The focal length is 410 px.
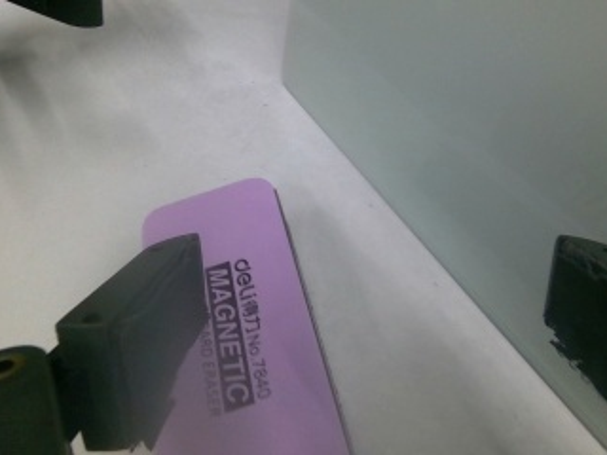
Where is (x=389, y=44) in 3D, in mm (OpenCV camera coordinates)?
(31, -66, 145)

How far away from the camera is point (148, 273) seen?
80 millimetres

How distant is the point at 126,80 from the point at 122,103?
0.066 feet

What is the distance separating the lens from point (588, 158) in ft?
0.314

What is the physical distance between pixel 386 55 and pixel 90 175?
155 mm

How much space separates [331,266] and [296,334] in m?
0.046

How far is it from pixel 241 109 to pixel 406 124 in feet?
0.337

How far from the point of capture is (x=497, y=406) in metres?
0.124

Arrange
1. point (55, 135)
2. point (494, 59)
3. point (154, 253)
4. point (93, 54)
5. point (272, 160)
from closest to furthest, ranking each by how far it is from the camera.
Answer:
1. point (154, 253)
2. point (494, 59)
3. point (272, 160)
4. point (55, 135)
5. point (93, 54)

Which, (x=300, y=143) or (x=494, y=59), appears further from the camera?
(x=300, y=143)

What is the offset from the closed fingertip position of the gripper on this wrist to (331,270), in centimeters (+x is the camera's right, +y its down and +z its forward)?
(-0.7, 0.8, 4.9)

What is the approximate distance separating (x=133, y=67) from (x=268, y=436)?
231 mm

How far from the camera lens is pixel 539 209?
0.111 meters

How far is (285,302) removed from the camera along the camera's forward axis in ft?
0.416

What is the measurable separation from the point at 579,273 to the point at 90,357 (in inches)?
3.41

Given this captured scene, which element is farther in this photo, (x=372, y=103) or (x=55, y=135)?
(x=55, y=135)

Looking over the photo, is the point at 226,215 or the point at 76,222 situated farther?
the point at 76,222

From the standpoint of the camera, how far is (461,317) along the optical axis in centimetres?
14.1

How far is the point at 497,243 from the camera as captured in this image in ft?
0.417

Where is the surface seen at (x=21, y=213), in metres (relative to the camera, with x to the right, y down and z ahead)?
(-0.134, -0.007, 0.207)

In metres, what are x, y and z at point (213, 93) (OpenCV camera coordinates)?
(-0.049, -0.073, 0.230)

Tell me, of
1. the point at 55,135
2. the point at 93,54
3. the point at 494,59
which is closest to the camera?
the point at 494,59

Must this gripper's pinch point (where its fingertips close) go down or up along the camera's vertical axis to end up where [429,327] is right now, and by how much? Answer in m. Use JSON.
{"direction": "down", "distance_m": 0.027}

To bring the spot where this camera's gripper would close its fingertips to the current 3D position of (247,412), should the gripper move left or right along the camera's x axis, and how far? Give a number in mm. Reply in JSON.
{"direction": "left", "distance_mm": 33}

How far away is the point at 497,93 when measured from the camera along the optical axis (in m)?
0.113

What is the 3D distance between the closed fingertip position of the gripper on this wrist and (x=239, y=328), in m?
0.045

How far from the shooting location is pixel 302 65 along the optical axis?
20.1 cm
